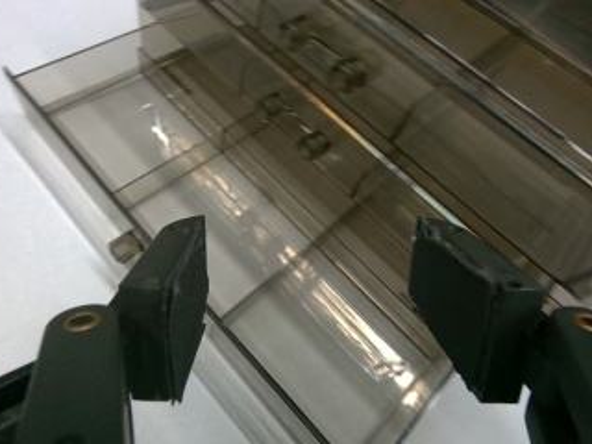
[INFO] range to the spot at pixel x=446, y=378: 0.182 m
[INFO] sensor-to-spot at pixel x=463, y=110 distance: 0.121 m
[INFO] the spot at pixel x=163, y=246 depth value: 0.080 m
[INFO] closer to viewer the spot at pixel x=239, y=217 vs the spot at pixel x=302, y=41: the spot at pixel x=302, y=41
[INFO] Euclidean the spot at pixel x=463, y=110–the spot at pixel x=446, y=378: 0.120 m
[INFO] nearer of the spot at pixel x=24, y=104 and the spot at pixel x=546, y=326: the spot at pixel x=546, y=326
